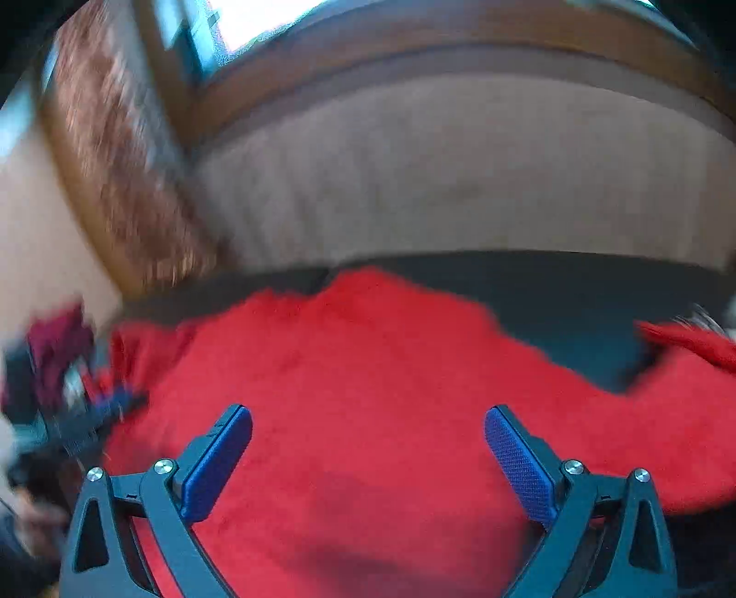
point x=360, y=129/point x=273, y=549 closer to camera = point x=273, y=549
point x=410, y=232 depth estimate (inches) = 22
point x=359, y=410 z distance from camera (inches) = 8
